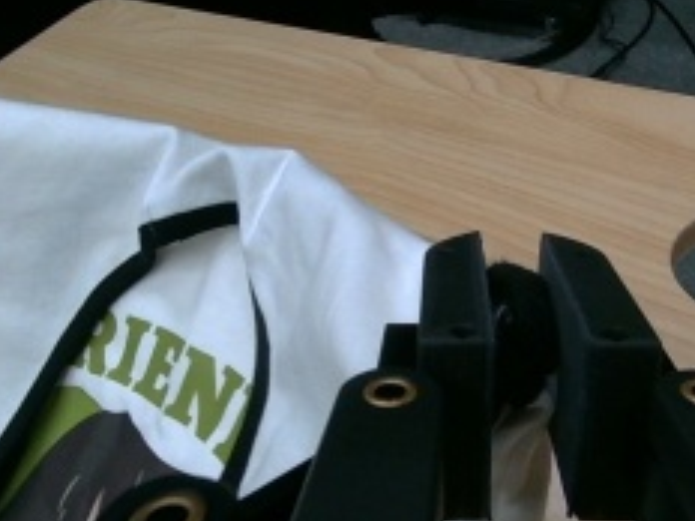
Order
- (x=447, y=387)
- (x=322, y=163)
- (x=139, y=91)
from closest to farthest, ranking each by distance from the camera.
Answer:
1. (x=447, y=387)
2. (x=322, y=163)
3. (x=139, y=91)

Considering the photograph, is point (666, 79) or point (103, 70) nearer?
point (103, 70)

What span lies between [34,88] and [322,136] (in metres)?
0.264

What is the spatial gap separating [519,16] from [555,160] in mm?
1407

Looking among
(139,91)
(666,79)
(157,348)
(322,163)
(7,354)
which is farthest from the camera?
(666,79)

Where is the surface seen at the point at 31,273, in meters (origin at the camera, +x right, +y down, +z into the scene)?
(-0.108, 0.004, 0.245)

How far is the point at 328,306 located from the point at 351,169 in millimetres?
184

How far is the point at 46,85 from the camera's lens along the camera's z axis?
0.496m

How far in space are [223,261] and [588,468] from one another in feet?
0.513

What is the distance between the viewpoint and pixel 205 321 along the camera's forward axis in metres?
0.210

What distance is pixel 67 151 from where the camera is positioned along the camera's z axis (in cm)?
23.2

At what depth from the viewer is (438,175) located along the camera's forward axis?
0.297 metres

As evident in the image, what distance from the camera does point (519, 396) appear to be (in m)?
0.086

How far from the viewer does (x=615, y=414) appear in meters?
0.071

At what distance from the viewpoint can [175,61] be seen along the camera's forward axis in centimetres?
45.8

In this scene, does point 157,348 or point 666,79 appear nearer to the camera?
point 157,348

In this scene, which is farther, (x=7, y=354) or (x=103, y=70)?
(x=103, y=70)

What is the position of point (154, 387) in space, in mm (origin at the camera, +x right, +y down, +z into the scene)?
(-58, 39, 212)

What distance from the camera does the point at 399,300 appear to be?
131 mm

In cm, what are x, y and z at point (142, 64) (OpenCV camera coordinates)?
(-13.9, -13.5, 47.0)

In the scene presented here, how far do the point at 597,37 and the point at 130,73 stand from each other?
53.23 inches

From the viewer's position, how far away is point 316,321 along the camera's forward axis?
0.151 metres

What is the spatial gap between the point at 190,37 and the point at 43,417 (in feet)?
1.029
